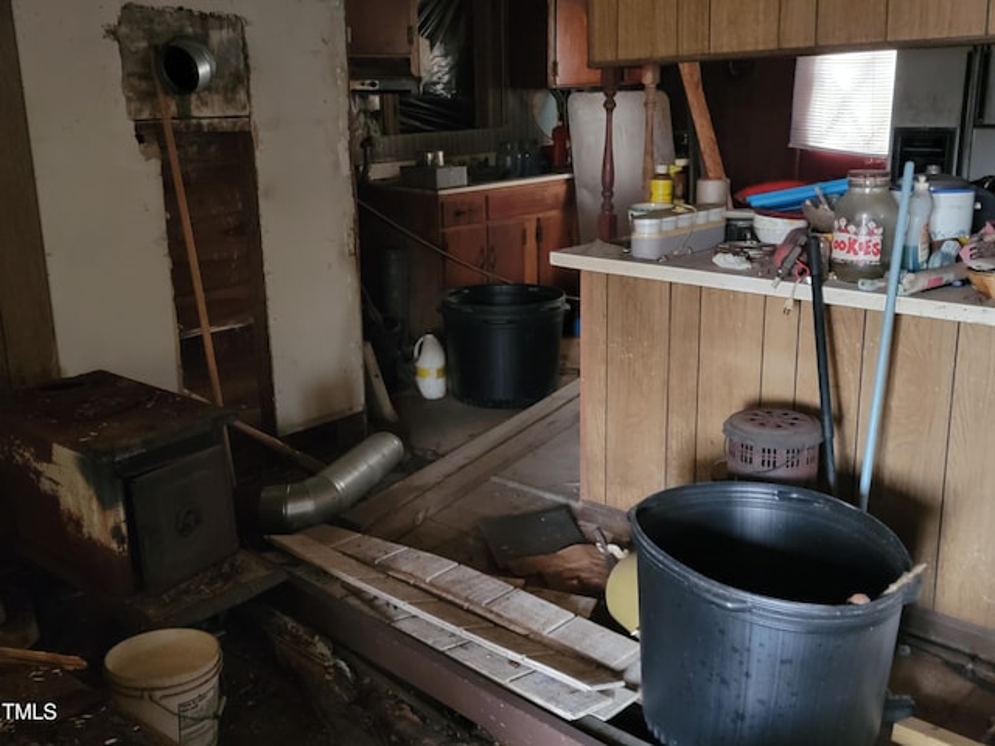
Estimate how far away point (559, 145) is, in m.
5.85
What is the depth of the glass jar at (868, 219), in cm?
235.5
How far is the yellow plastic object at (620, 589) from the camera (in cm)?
245.1
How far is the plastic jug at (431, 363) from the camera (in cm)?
441.0
